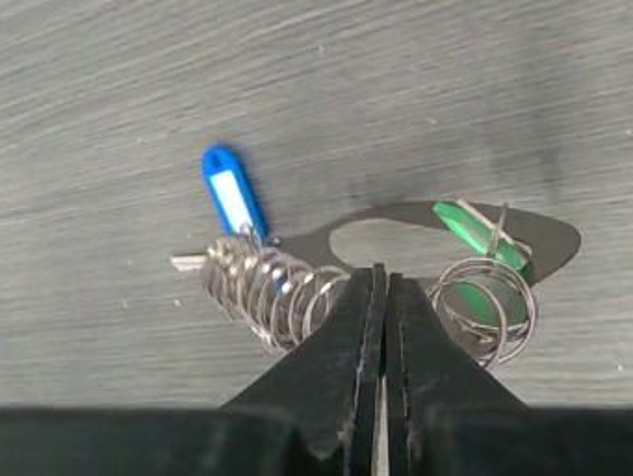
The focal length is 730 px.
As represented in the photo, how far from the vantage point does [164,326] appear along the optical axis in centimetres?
36.2

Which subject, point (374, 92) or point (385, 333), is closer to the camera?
point (385, 333)

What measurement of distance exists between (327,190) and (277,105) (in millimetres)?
40

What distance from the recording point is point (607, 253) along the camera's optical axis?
24.1 centimetres

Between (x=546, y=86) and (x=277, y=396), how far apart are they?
185 millimetres

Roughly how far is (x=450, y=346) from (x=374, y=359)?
0.01 metres

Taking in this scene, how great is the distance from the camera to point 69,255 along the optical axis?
385 millimetres

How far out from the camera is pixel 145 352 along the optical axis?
1.227 ft

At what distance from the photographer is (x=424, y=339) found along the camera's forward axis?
10.6 cm

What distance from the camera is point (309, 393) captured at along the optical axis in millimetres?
87

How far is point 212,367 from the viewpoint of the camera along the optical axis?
1.158ft

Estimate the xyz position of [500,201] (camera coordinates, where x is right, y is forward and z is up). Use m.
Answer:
(0.066, 0.257, 0.013)

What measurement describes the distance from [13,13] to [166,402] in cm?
20.2

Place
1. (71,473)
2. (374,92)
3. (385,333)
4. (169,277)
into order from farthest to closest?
(169,277) > (374,92) > (385,333) > (71,473)

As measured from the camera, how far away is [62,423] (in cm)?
3.6

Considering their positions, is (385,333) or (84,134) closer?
(385,333)

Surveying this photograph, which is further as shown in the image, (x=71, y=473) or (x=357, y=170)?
(x=357, y=170)

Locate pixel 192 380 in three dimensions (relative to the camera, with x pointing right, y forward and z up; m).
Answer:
(-0.059, 0.362, -0.068)

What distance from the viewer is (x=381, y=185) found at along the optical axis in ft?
0.92

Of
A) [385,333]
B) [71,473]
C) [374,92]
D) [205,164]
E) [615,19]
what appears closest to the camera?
[71,473]

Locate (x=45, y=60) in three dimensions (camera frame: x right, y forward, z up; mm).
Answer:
(-128, 357, 84)

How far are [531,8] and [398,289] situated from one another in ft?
0.46

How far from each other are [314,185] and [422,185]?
0.05 m
